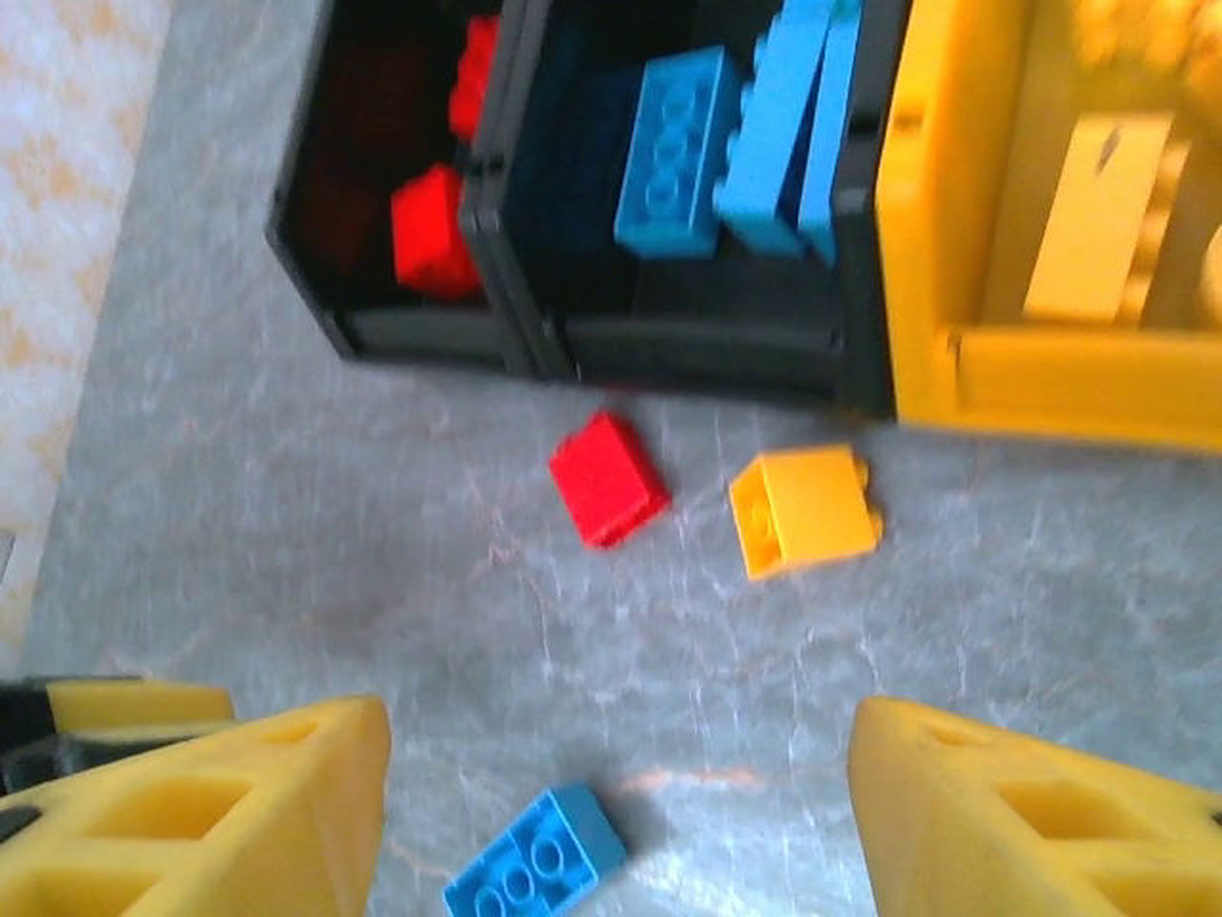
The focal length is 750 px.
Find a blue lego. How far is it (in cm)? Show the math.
Position in the image: (690, 90)
Endpoints: (662, 256), (694, 52)
Size in pixels = sqrt((694 - 662)^2 + (256 - 52)^2) = 206 px
Physical size: about 7.1 cm
Distance from the camera = focal length * physical size / size in pixels = 750 * 7.1 / 206 = 25.8 cm
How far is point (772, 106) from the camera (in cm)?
22.8
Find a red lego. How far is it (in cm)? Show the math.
Position in the image: (613, 491)
Endpoints: (578, 434), (633, 530)
Size in pixels = sqrt((633 - 578)^2 + (530 - 434)^2) = 111 px
Physical size: about 4.0 cm
Distance from the camera = focal length * physical size / size in pixels = 750 * 4.0 / 111 = 27.0 cm
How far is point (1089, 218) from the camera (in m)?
0.174
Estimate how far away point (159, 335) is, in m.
0.502
